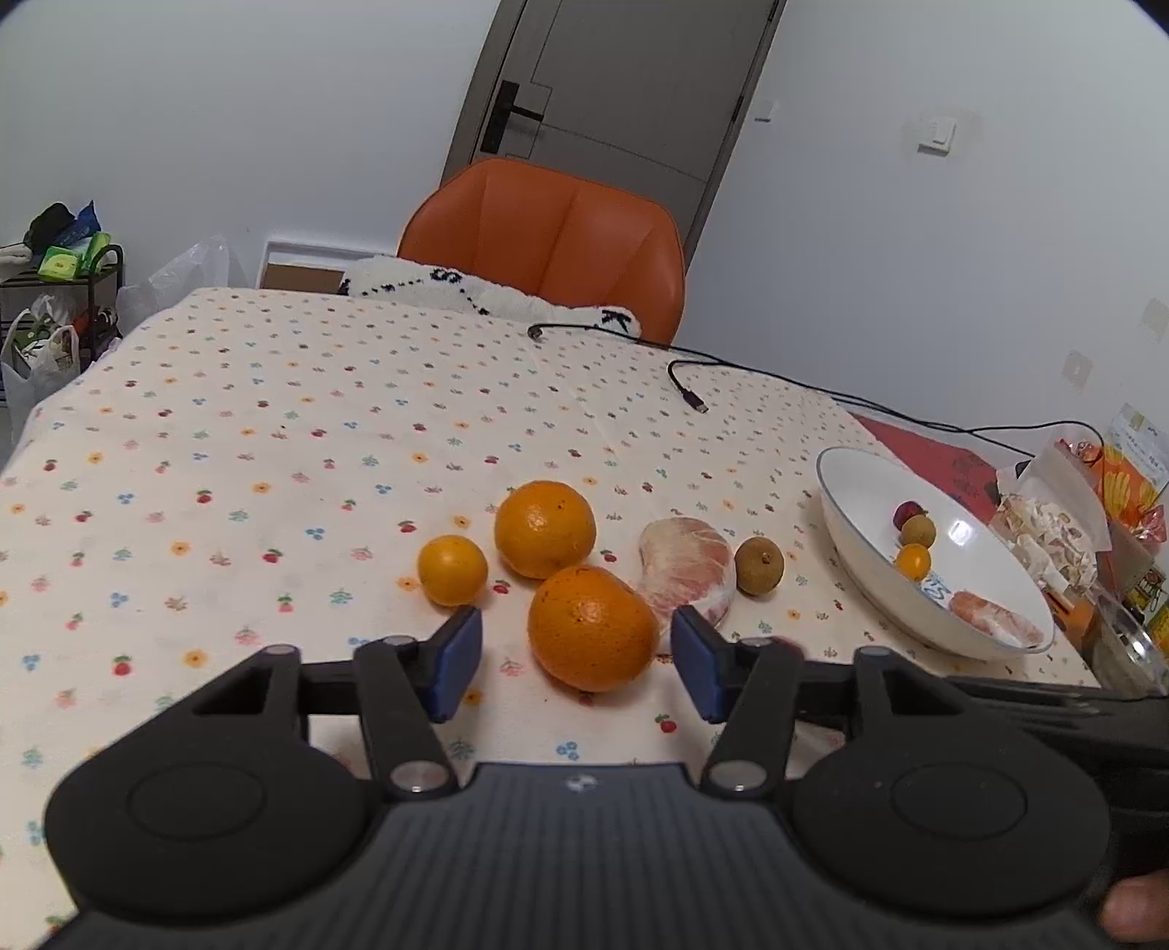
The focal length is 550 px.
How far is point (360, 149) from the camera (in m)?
1.242
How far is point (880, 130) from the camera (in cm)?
99.0
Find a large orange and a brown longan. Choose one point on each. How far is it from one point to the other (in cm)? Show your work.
Large orange: pixel (592, 629), depth ≈ 15.4 cm
Brown longan: pixel (758, 565), depth ≈ 23.7 cm
Difference across the image ≈ 7.8 cm
Depth difference = 23.7 − 15.4 = 8.3 cm
Straight-line distance = √(difference across the image² + depth difference²) = √(7.8² + 8.3²) = 11.4 cm
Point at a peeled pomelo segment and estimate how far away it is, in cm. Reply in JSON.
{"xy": [687, 574], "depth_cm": 21.6}
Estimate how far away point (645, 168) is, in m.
1.522
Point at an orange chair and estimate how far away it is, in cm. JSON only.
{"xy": [549, 242], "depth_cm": 86.5}
